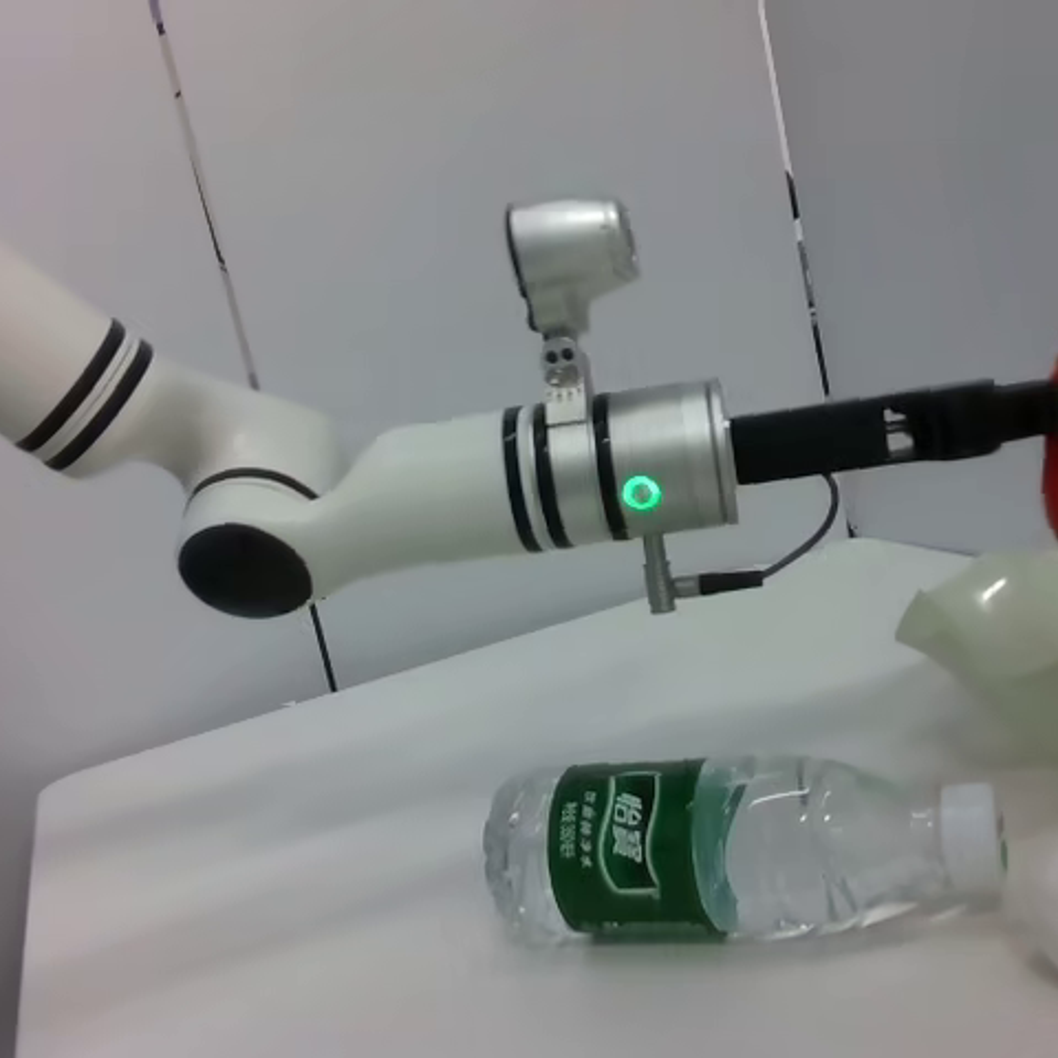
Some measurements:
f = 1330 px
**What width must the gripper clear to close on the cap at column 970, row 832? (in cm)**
Approx. 1.8 cm

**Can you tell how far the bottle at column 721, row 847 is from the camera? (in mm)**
Approx. 439 mm

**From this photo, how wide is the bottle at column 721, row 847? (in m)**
Approx. 0.058 m

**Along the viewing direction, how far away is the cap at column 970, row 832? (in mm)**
Approx. 425 mm

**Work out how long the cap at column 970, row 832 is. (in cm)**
Approx. 3.4 cm

